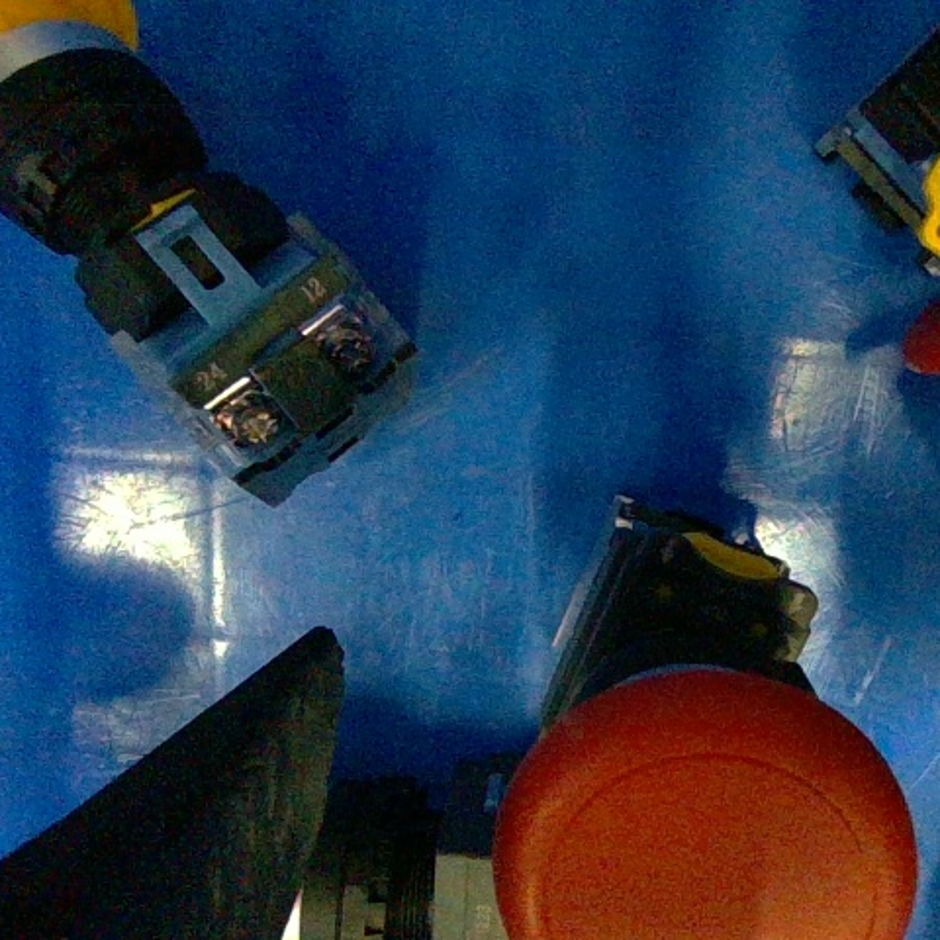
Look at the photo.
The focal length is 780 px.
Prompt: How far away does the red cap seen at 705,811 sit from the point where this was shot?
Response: 6.5 cm.

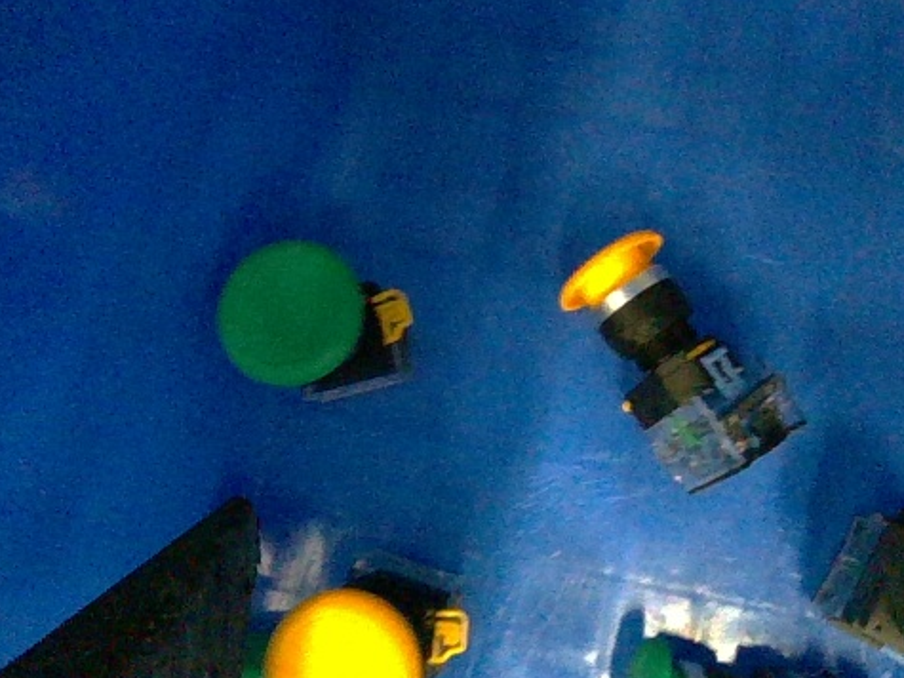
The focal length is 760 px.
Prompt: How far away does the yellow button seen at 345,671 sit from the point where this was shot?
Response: 17.5 cm.

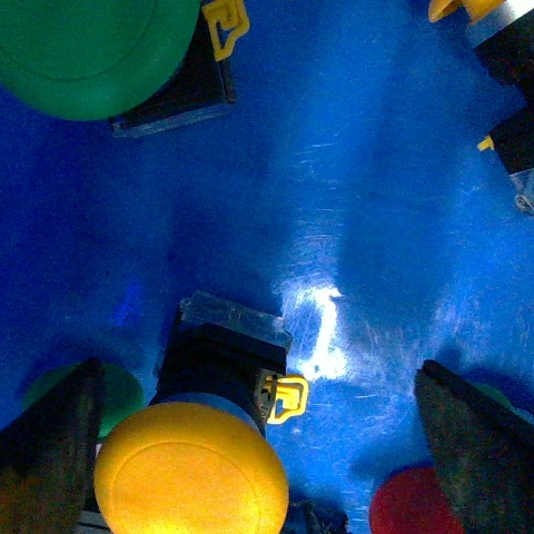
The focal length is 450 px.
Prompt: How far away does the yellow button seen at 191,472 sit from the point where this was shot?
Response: 7.8 cm.

